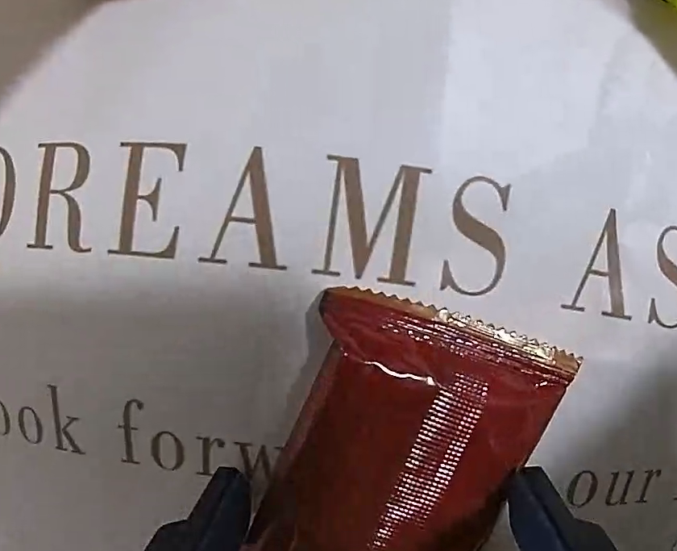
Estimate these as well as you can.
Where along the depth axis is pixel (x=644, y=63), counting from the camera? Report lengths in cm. About 9.7 cm from the camera.
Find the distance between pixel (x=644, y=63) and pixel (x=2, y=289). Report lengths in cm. ~16.4 cm
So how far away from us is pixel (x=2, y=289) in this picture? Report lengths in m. It's roughly 0.101 m from the lens.
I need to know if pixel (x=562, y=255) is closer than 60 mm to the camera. Nope
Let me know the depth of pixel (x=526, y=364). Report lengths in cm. It's 9.8 cm away.
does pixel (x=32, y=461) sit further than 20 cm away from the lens Nope
